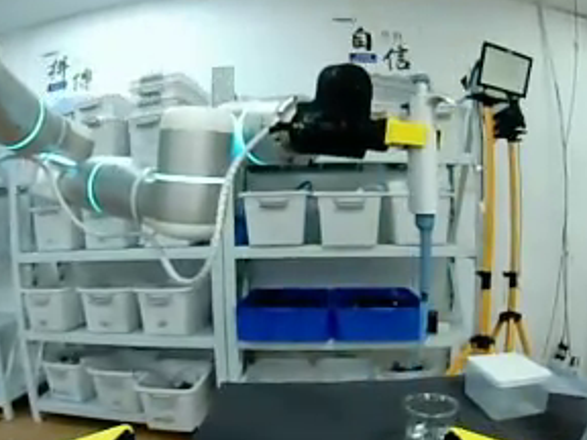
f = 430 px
Operator: What distance is the spot at (149, 76) from the camera at? Use m. Return JSON.
Robot: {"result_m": 1.95}
Operator: Okay, the spot at (29, 74) versus the spot at (422, 137): which one's closer to the camera? Return JSON.
Robot: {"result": "spot at (422, 137)"}
Operator: how far behind the spot at (141, 328), depth-wise, is the spot at (64, 33)? Use m. Return JSON.
Robot: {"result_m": 0.54}
Operator: Find the depth of the spot at (510, 296). Use m. Return JSON.
Robot: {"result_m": 1.92}
Operator: At what distance from the camera does the spot at (455, 208) appear? Use m. Return JSON.
Robot: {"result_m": 2.20}
